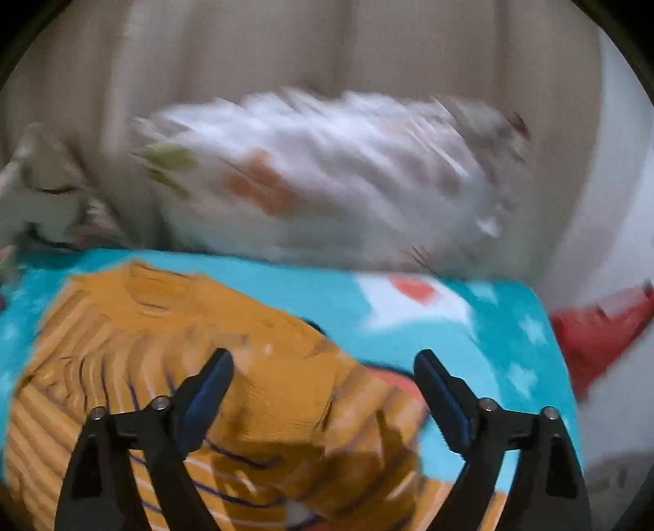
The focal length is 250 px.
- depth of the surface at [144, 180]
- ~0.300 m
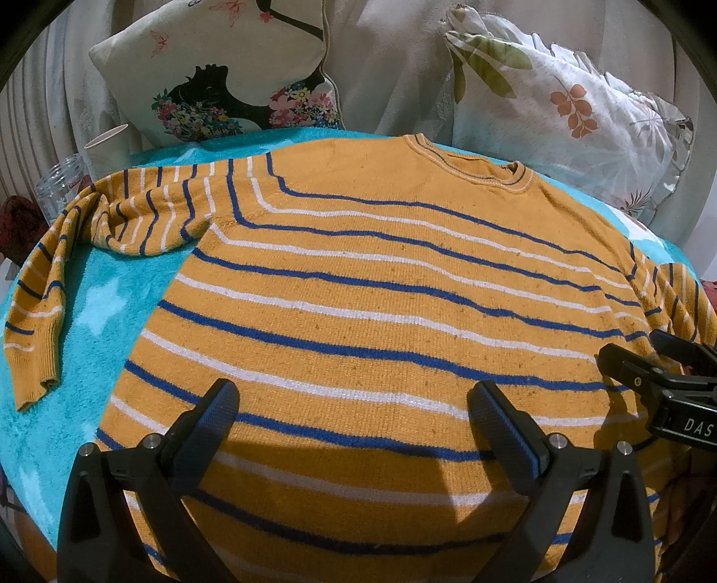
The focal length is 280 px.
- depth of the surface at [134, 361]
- ~0.104 m
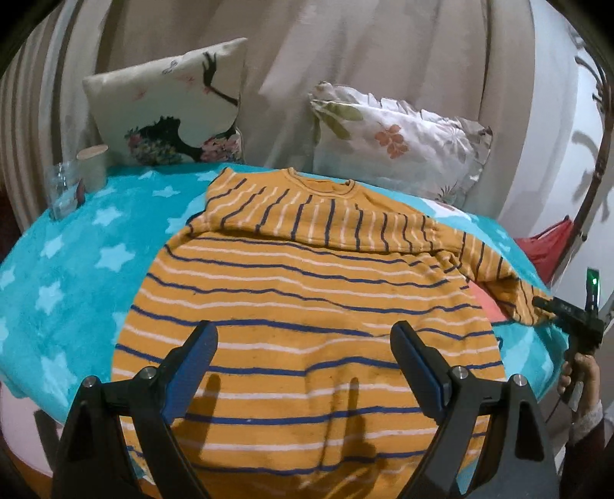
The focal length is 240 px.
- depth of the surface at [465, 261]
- ~0.326 m
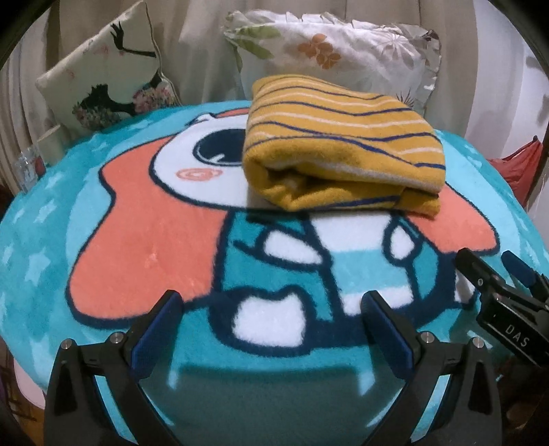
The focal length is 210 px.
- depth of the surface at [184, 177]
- ~0.191 m
